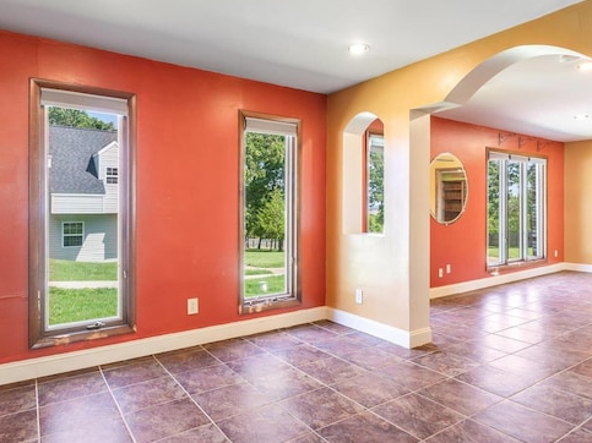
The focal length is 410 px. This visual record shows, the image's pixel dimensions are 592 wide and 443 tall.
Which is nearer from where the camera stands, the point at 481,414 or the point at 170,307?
the point at 481,414

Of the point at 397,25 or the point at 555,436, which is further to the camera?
the point at 397,25

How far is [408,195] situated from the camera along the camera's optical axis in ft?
11.6

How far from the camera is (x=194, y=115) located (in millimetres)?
3614

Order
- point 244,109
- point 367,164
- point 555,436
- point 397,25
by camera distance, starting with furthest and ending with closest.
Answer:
point 367,164 > point 244,109 > point 397,25 > point 555,436

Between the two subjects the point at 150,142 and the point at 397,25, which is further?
the point at 150,142

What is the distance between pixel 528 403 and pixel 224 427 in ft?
6.13

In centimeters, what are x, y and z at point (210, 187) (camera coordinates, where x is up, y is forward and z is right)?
(31, 371, -77)

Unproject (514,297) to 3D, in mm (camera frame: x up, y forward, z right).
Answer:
(-1030, 5409, 2943)

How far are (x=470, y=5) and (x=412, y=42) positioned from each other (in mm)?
610

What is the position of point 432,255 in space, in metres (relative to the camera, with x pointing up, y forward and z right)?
(-0.45, 5.45, 1.84)

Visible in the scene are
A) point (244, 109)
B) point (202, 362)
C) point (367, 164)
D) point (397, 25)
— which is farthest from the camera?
point (367, 164)

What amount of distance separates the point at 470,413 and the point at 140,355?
98.6 inches

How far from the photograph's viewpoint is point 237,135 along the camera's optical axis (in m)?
3.85

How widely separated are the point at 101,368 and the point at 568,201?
27.1 ft

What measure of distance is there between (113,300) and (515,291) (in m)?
5.26

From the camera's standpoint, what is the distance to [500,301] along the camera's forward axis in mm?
5211

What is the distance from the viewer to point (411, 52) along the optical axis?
3.14 m

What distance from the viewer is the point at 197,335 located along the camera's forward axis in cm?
366

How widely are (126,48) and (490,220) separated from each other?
5545 millimetres

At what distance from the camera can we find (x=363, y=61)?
3369 mm

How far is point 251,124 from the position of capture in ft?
13.0

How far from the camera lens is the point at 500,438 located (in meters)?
2.14
